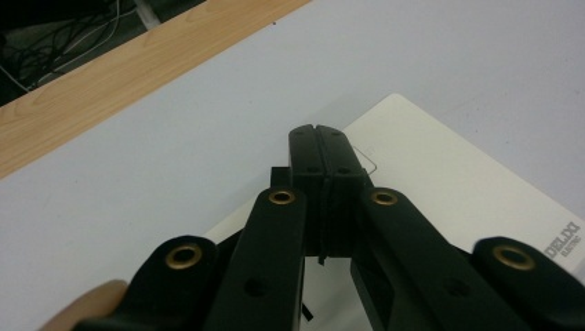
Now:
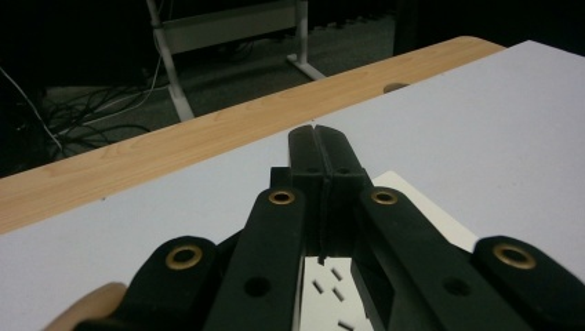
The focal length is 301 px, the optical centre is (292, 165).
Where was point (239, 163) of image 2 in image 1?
[169, 108]
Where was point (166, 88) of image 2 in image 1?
[134, 12]
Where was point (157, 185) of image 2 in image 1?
[56, 159]
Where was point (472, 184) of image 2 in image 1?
[528, 91]
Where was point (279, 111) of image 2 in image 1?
[232, 16]
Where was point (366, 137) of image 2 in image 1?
[355, 37]
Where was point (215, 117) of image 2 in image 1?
[146, 41]
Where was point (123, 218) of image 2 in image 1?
[8, 219]
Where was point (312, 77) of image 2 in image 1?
out of view
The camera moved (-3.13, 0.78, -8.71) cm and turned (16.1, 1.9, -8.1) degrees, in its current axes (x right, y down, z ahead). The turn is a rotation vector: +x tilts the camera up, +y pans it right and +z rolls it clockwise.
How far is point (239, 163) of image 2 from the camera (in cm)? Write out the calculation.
Match in image 1: (169, 108)
Lens distortion: small
Without the rotation = (169, 108) rotated by (-16.1, -1.9, 8.1) degrees = (163, 176)
Disparity in x = 163 − 239 = -76 px
Pixels from centre = 163 − 292 = -129 px
Depth = (focal length × move right − pixels from centre × move ahead) / disparity = (301 × (-3.13) − (-129) × (-8.71)) / (-76) = (-942.13 − 1123.59) / (-76) = -2065.72 / (-76) = 27.2 cm
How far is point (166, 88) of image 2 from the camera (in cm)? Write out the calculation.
Match in image 1: (134, 12)
Lens distortion: small
Without the rotation = (134, 12) rotated by (-16.1, -1.9, 8.1) degrees = (154, 87)
Disparity in x = 154 − 166 = -12 px
Pixels from centre = 154 − 292 = -138 px
Depth = (focal length × move right − pixels from centre × move ahead) / disparity = (301 × (-3.13) − (-138) × (-8.71)) / (-12) = (-942.13 − 1201.98) / (-12) = -2144.11 / (-12) = 178.7 cm
